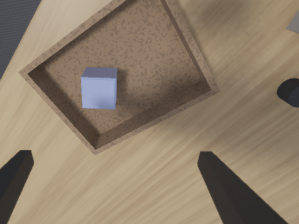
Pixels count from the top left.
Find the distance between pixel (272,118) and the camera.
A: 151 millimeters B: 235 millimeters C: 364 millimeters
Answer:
B
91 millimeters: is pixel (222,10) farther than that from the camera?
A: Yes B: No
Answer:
A
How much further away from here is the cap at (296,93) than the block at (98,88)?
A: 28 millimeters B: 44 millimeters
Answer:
B
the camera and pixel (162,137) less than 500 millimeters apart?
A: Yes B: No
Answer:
A
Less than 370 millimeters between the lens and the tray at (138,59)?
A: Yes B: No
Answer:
A
